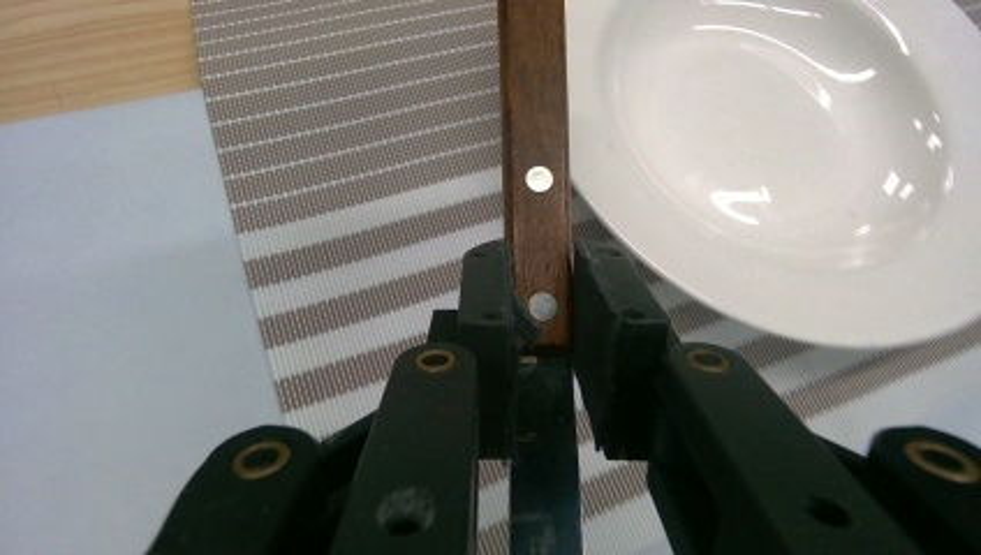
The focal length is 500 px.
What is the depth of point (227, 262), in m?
0.18
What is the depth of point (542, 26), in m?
0.11
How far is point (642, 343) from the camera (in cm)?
7.4
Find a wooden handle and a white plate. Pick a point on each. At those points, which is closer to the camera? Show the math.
Wooden handle: at (549, 225), depth ~ 10.0 cm
White plate: at (773, 119), depth ~ 23.0 cm
Depths: 10.0 < 23.0
Closer: wooden handle
